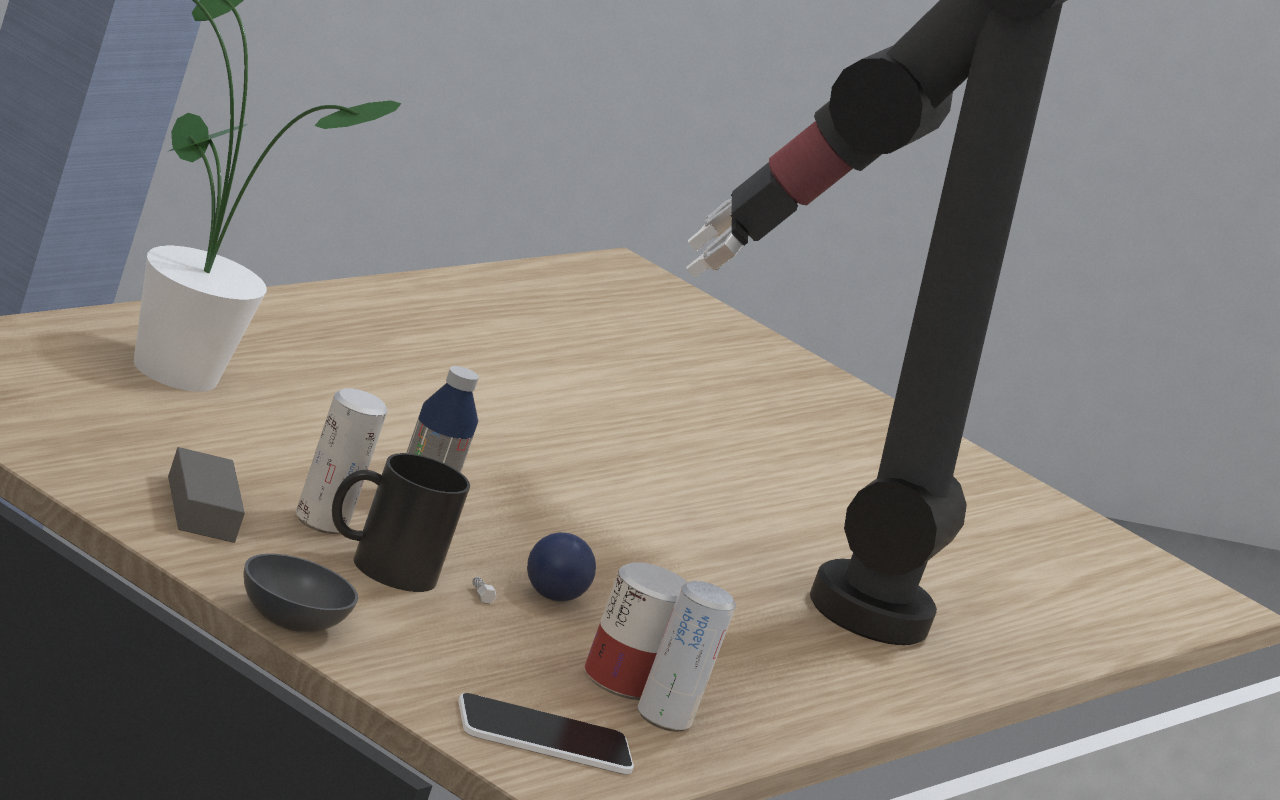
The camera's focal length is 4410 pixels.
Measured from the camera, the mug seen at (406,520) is 13.6 ft away.
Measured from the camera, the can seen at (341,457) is 13.8 ft away.
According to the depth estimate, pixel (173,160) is 22.2 ft from the camera.
